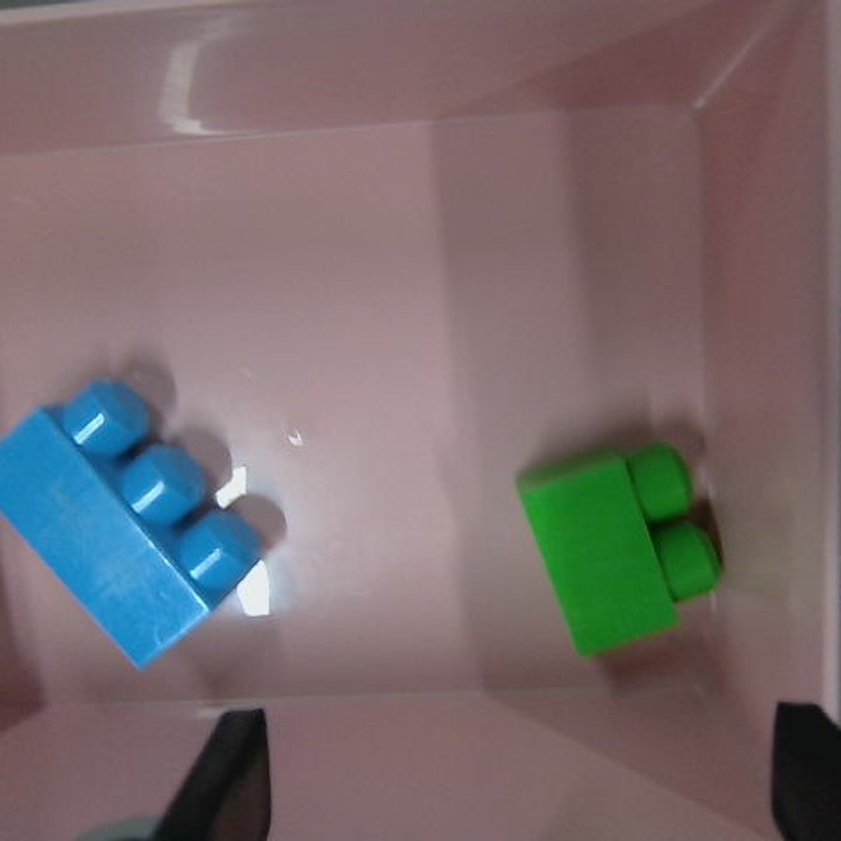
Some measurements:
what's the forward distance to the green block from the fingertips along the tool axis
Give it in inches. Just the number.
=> 4.9
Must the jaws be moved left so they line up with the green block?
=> No.
